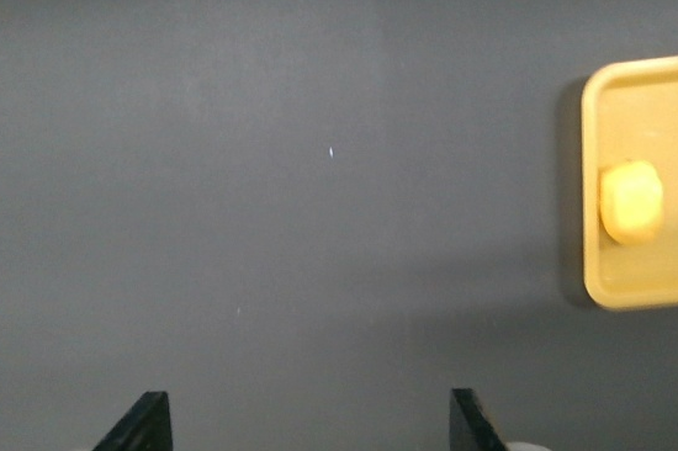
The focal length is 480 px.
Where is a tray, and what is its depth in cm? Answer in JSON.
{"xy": [645, 296], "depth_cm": 53.0}
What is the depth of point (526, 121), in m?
0.53
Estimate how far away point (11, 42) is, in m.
0.53
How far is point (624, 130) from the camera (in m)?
0.52
